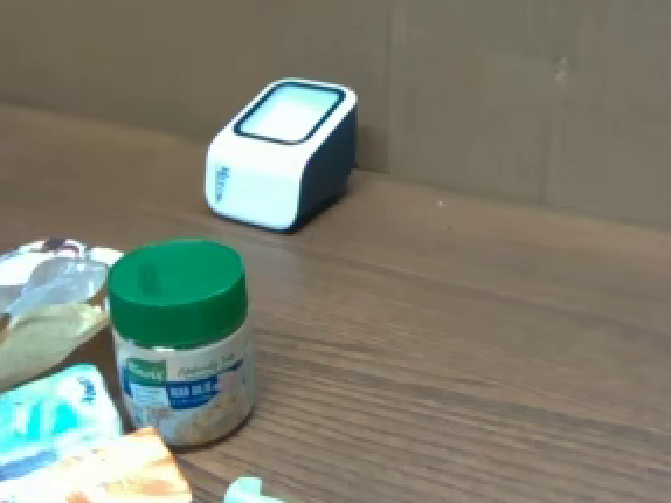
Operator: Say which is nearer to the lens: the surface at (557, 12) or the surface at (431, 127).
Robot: The surface at (557, 12).
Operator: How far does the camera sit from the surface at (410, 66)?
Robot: 649 millimetres.
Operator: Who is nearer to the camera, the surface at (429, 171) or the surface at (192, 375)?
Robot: The surface at (192, 375).
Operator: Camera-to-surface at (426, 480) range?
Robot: 361 millimetres.
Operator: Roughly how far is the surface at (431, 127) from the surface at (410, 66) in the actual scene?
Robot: 56 millimetres.
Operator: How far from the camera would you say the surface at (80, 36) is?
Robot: 843 millimetres.
